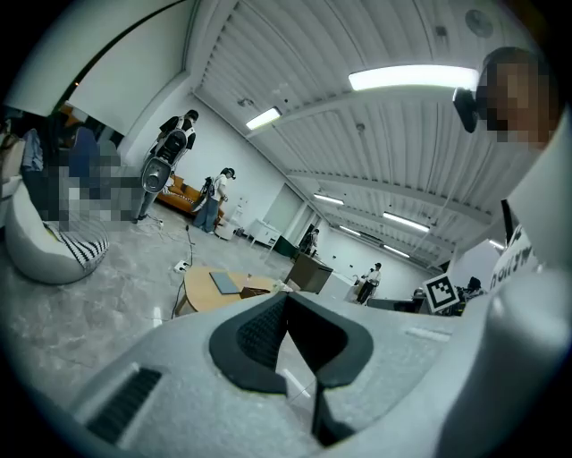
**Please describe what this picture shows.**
The picture shows a fisheye view past a pale device with a black gripper into a large room with a corrugated ceiling, where several people are standing among tables and other furniture.

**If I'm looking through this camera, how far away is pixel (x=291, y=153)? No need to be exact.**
Approximately 3.6 m.

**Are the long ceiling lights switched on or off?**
The ceiling lights are switched on.

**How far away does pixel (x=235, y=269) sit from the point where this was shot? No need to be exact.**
Approximately 2.1 m.

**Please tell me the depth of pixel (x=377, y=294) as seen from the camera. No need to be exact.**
Approximately 4.7 m.

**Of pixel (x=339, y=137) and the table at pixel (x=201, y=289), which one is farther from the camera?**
Pixel (x=339, y=137).

